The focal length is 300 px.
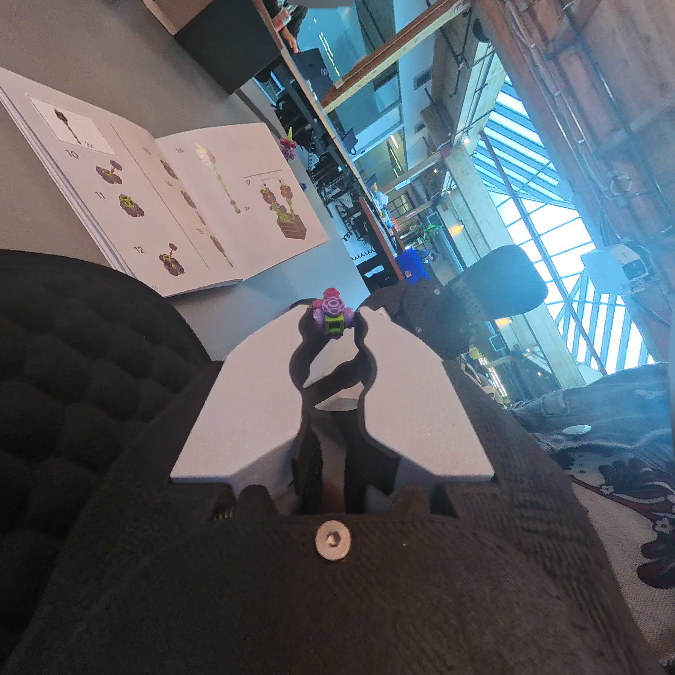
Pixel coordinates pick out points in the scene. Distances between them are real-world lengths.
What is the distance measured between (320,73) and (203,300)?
3018 mm

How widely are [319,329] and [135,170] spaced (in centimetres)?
15.2

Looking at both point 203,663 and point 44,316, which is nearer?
point 203,663

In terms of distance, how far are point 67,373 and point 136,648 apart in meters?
0.078

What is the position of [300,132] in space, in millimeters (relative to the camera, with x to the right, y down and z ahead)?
(-399, -2170, 3164)

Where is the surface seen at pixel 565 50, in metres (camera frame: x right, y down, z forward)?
(2.514, -3.176, 3.311)

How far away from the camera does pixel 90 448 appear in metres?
0.085

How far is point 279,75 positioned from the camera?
208.0cm

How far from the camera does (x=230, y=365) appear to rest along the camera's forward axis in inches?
3.64

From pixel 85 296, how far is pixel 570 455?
38.5 cm

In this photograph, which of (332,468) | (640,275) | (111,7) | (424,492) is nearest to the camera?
(424,492)

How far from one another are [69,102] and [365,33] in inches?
260.77

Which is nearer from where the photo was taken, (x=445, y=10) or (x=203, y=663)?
(x=203, y=663)

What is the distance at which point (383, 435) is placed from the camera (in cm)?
7.1

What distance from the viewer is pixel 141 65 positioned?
256mm

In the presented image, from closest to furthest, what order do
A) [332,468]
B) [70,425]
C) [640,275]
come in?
1. [70,425]
2. [332,468]
3. [640,275]

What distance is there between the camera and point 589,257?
3.384 meters

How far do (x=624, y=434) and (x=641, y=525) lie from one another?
0.085 metres

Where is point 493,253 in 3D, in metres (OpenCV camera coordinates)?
(0.099, -0.054, 0.193)

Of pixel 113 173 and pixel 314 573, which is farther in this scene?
pixel 113 173

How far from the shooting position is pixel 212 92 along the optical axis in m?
0.399

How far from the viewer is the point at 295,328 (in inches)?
4.29

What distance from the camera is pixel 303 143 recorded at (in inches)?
129.73
